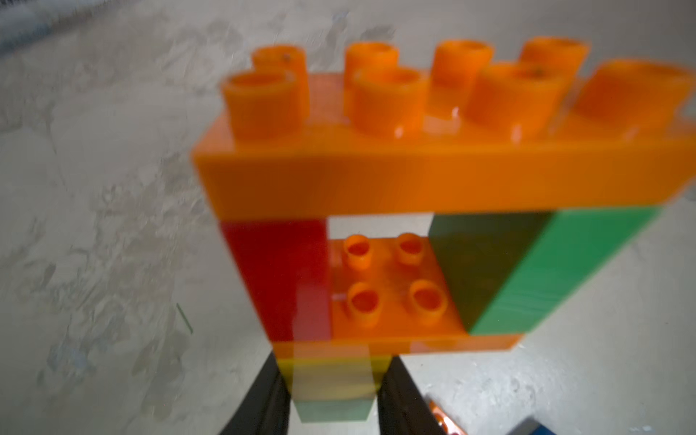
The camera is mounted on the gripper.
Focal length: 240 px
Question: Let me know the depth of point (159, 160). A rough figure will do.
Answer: Roughly 244 mm

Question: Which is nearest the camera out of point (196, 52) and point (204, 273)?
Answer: Point (204, 273)

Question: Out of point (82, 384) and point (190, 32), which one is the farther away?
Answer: Point (190, 32)

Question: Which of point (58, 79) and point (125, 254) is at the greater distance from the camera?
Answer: Point (58, 79)

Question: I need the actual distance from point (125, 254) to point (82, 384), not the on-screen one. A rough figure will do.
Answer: Roughly 97 mm

